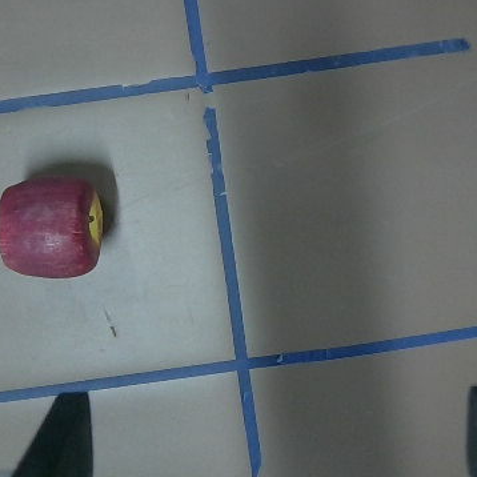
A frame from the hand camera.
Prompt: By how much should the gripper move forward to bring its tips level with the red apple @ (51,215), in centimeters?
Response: 26.8

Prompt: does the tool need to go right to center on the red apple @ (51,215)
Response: No

